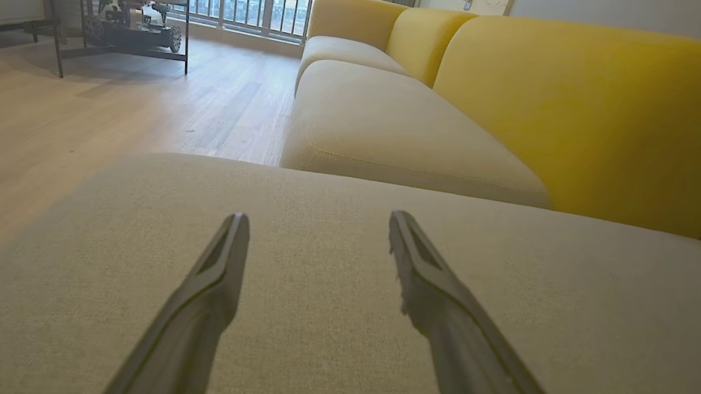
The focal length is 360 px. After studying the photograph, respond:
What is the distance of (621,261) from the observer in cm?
45.8

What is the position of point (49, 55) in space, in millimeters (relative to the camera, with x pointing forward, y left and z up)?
(1672, 1613, 752)

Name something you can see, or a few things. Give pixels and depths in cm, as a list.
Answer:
- yellow backrest (579, 96): 75.4 cm

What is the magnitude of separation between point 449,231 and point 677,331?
0.22 metres

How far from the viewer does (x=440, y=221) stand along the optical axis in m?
0.44

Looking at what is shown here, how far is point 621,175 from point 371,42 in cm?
195.8

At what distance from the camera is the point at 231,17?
2958 millimetres

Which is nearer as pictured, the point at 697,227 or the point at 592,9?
the point at 697,227

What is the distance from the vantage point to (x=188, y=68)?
2.00 meters

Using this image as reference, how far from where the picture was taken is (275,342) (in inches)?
9.73

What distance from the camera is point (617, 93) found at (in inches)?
26.43

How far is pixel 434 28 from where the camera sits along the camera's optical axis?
61.18 inches

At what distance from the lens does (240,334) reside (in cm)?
24.7

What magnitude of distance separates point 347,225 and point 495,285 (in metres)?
0.15

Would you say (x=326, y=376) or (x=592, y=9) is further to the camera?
(x=592, y=9)

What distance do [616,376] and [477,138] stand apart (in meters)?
0.68

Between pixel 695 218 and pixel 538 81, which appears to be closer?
pixel 695 218

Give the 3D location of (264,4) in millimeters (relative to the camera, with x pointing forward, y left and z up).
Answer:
(2920, 743, 1685)
